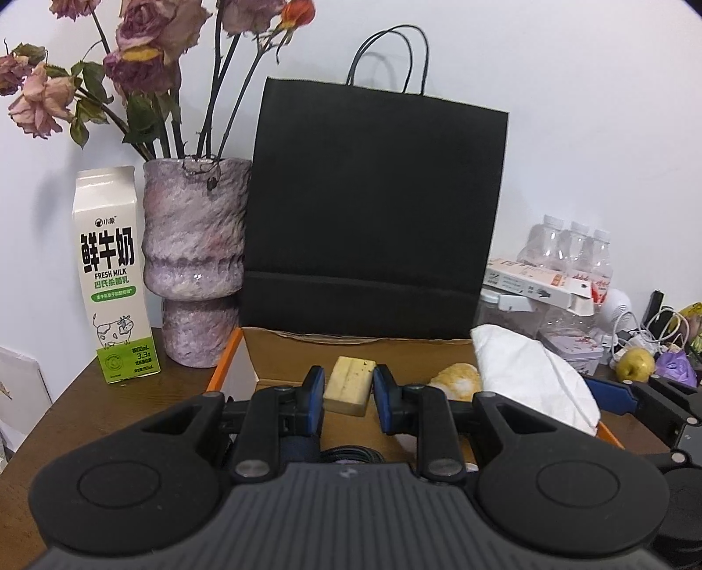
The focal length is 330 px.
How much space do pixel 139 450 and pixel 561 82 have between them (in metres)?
0.609

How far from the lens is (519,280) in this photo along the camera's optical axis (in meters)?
0.346

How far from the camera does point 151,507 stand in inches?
1.60

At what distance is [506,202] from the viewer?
42.5 cm

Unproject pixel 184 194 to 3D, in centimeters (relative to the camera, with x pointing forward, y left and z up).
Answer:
(27.4, 15.7, 9.4)

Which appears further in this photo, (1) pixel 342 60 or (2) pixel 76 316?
(2) pixel 76 316

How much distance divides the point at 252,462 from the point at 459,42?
1.654 feet

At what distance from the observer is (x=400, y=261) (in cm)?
32.7

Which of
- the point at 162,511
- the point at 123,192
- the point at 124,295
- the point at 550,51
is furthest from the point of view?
the point at 550,51

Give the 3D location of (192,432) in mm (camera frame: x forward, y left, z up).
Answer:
(70, 40, -35)

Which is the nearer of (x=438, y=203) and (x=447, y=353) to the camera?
(x=438, y=203)

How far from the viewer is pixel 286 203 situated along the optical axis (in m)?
0.303

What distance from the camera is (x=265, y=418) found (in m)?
0.080

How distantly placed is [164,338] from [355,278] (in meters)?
0.245

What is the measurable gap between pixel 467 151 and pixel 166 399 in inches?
15.69

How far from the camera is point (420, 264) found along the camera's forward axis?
32.8 cm

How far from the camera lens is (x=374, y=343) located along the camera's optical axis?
340 mm

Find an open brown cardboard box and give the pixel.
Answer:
(351,350)
